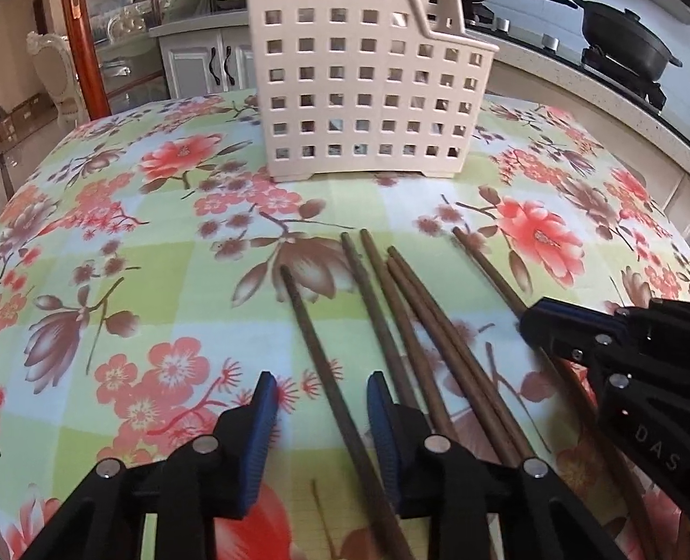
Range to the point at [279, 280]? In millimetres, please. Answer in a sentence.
The point at [279, 280] appears at a camera distance of 164mm.
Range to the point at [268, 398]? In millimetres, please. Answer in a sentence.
The point at [268, 398] appears at a camera distance of 103mm.
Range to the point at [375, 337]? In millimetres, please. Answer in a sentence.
The point at [375, 337] appears at a camera distance of 146mm.
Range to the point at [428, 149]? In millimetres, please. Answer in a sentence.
The point at [428, 149] appears at a camera distance of 218mm.
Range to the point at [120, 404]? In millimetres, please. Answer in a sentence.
The point at [120, 404] appears at a camera distance of 115mm.
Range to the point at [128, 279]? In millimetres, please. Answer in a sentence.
The point at [128, 279] appears at a camera distance of 159mm.
